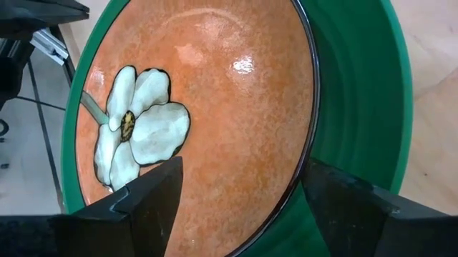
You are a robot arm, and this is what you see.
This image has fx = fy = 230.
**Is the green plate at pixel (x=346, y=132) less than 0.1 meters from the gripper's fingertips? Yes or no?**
Yes

